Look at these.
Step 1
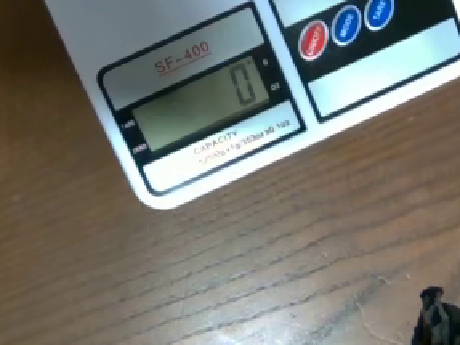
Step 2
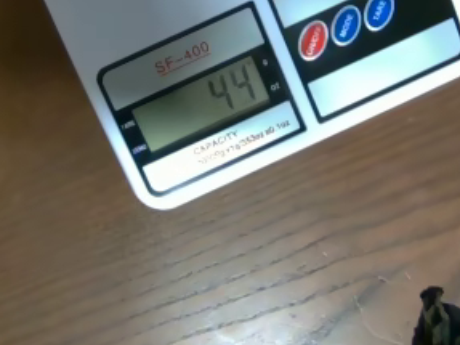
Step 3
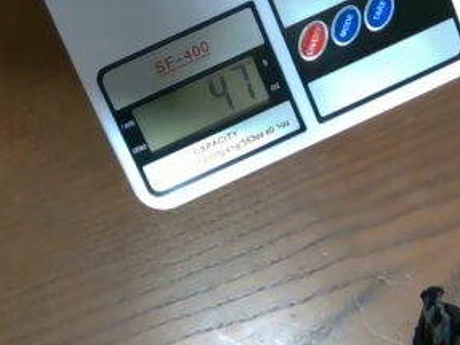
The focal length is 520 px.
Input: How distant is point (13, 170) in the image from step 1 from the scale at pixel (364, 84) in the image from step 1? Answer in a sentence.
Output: The distance is about 15.0 cm.
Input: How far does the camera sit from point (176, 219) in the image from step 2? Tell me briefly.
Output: Roughly 22.3 cm.
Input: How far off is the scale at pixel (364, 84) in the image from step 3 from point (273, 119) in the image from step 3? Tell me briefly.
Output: About 3.9 cm.
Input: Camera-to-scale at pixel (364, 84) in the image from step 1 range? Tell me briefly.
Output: Approximately 21.4 cm.
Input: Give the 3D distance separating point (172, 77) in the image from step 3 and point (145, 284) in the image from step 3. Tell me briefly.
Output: Roughly 8.9 cm in a straight line.
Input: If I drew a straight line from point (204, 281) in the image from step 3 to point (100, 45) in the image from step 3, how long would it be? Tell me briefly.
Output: Roughly 10.7 cm.
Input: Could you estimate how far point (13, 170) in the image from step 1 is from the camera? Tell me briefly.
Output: Estimated at 21.5 cm.
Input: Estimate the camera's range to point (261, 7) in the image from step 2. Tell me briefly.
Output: Roughly 20.1 cm.
